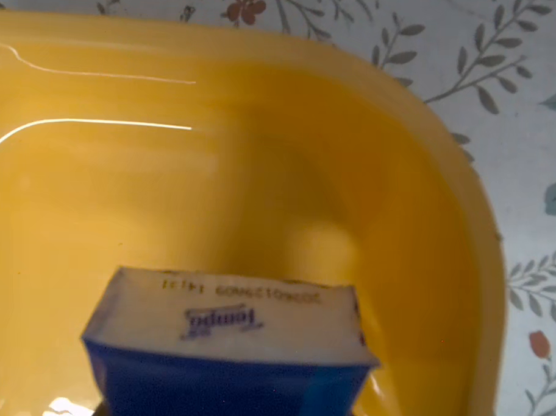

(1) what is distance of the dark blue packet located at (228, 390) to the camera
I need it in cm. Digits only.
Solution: 6.1
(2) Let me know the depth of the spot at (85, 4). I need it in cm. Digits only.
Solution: 13.2
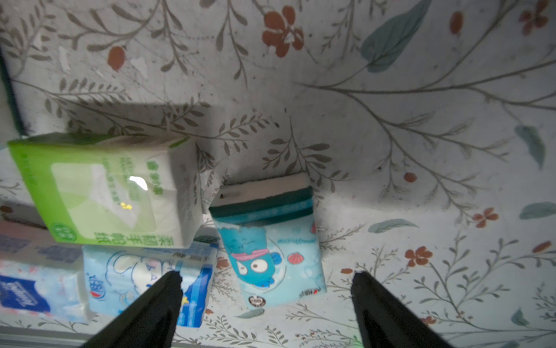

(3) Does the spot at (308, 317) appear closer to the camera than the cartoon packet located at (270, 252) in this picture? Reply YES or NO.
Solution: NO.
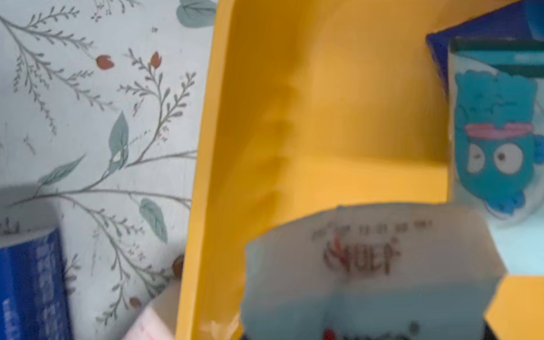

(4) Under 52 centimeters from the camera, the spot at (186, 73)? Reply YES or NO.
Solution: YES.
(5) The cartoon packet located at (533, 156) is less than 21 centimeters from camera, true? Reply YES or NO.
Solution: YES.
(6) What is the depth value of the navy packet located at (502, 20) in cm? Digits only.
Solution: 13.7
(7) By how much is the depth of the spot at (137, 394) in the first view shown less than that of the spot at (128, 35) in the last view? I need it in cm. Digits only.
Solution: 16.4
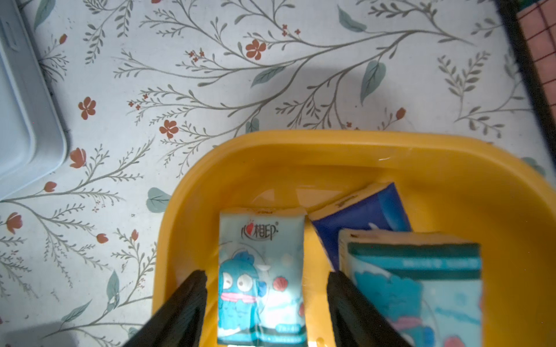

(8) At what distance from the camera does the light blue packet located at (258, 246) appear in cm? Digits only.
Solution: 10.5
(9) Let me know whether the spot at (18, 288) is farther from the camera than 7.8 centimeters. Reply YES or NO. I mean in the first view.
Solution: YES.
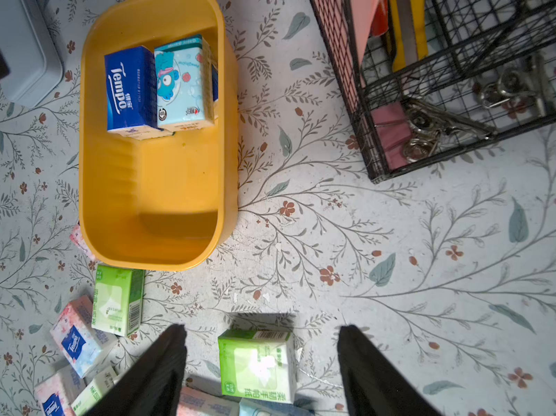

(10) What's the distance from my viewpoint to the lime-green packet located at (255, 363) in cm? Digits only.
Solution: 22.8
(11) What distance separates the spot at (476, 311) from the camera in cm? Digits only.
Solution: 21.7
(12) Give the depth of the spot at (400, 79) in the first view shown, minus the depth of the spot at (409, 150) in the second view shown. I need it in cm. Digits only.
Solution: 3.0
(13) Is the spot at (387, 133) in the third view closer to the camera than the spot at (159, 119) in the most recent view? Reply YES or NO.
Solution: YES.
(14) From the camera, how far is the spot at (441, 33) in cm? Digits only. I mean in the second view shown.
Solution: 9.0
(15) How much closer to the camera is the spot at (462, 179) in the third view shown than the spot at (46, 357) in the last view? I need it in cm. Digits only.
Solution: 20.3
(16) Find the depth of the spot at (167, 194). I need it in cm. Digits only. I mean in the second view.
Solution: 9.1
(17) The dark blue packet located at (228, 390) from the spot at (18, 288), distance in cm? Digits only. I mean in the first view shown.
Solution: 11.2
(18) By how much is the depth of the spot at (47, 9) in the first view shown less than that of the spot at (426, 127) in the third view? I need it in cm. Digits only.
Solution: 4.4
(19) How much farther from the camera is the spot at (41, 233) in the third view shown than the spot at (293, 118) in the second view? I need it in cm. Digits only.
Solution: 14.0
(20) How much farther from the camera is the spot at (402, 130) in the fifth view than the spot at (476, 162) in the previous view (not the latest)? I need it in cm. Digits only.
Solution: 12.8
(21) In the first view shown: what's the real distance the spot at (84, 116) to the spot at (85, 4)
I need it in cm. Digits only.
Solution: 3.8
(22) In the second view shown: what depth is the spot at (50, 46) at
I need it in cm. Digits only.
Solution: 9.3
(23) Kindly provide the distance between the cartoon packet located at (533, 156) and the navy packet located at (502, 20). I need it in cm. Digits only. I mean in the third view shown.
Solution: 5.7
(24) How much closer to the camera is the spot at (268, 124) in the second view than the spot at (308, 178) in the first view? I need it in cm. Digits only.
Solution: 3.2
